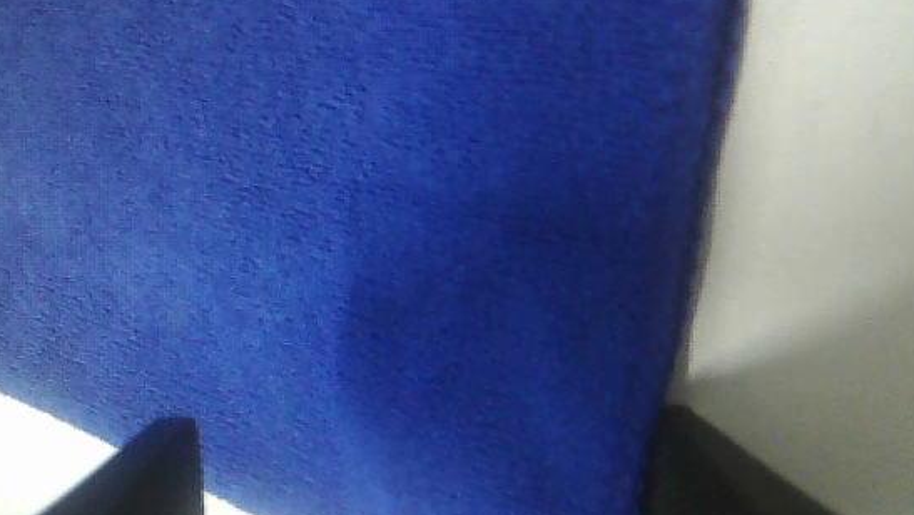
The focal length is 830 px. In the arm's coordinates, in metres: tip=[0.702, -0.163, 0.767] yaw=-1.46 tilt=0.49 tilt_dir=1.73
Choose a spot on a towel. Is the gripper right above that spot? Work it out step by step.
Towel: at (303, 218)
Going straight down, the gripper lands at: (447, 438)
Error right in the picture: about -0.027 m
Error up in the picture: about 0.031 m
Picture right, in the arm's axes = (cos(yaw), sin(yaw)) = (cos(-1.46), sin(-1.46)) = (0.111, -0.994)
Picture up, in the arm's axes = (-sin(yaw), cos(yaw)) = (0.994, 0.111)
Move = error right * picture right + error up * picture up = -0.027 * (0.111, -0.994) + 0.031 * (0.994, 0.111) = (0.028, 0.030) m
Target = tip + move = (0.702, -0.163) + (0.028, 0.030) = (0.730, -0.133) m
Length of the move = sqrt(0.028^2 + 0.030^2) = 0.041 m
Lined up (within 0.02 m)? 0.041 >= 0.02, so no
